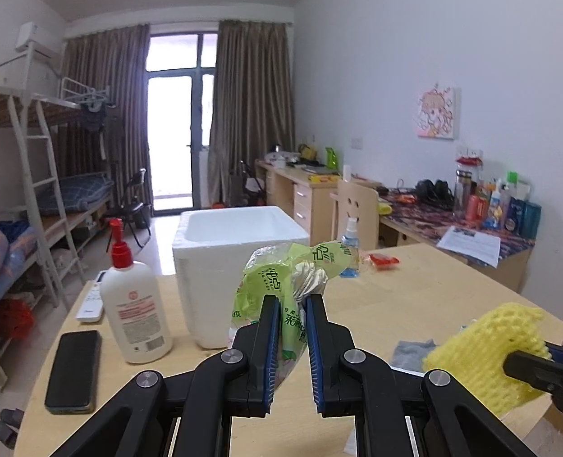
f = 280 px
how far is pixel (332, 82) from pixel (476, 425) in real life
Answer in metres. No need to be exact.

2.9

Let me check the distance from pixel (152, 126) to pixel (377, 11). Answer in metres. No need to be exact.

3.0

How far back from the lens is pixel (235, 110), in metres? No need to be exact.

3.3

